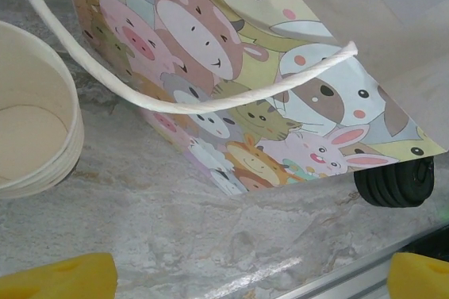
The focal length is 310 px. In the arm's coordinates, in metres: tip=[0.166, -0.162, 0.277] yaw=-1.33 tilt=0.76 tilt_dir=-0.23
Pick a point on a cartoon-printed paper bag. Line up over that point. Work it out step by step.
Cartoon-printed paper bag: pixel (193, 33)
Going straight down, the gripper lands at: (154, 234)
Error right in the image ≈ -0.011 m, ignoring height (the point only appears right of the landing spot because of the viewpoint)
Error up in the image ≈ 0.107 m
Image right, in the arm's axes = (cos(yaw), sin(yaw)) = (cos(-1.33), sin(-1.33)) = (0.238, -0.971)
Image up, in the arm's axes = (-sin(yaw), cos(yaw)) = (0.971, 0.238)
Move = error right * image right + error up * image up = -0.011 * (0.238, -0.971) + 0.107 * (0.971, 0.238) = (0.101, 0.036) m
Goal = tip + move = (0.166, -0.162) + (0.101, 0.036) = (0.267, -0.126) m
Length of the move = sqrt(0.101^2 + 0.036^2) = 0.107 m
Already lined up (within 0.02 m)? 0.107 >= 0.02, so no
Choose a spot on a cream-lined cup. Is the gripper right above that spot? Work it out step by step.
Cream-lined cup: pixel (36, 124)
Going straight down, the gripper lands at: (154, 234)
Error right in the image ≈ -0.105 m
Error up in the image ≈ 0.089 m
Image right, in the arm's axes = (cos(yaw), sin(yaw)) = (cos(-1.33), sin(-1.33)) = (0.238, -0.971)
Image up, in the arm's axes = (-sin(yaw), cos(yaw)) = (0.971, 0.238)
Move = error right * image right + error up * image up = -0.105 * (0.238, -0.971) + 0.089 * (0.971, 0.238) = (0.061, 0.123) m
Goal = tip + move = (0.166, -0.162) + (0.061, 0.123) = (0.227, -0.039) m
Length of the move = sqrt(0.061^2 + 0.123^2) = 0.137 m
Lined up (within 0.02 m)? 0.137 >= 0.02, so no
